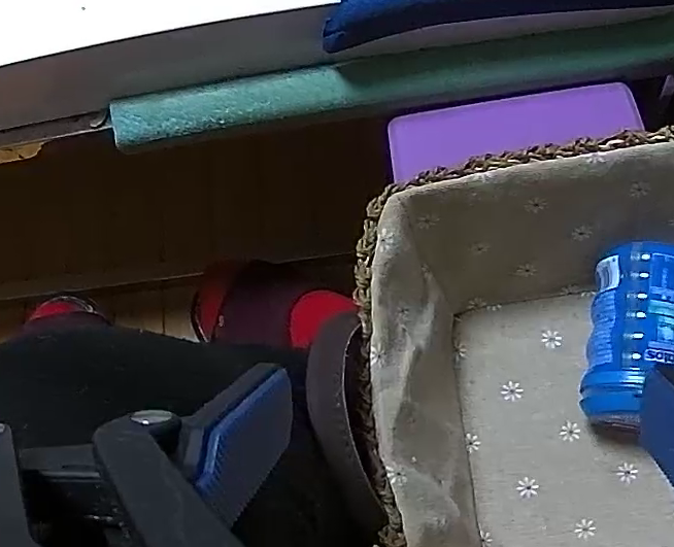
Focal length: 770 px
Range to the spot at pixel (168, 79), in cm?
41.5 cm
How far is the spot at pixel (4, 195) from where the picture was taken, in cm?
69.8 cm
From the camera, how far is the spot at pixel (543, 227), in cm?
31.1 cm
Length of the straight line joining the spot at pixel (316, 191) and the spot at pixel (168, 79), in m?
0.214 m
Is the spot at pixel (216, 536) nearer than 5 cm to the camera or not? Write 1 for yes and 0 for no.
0
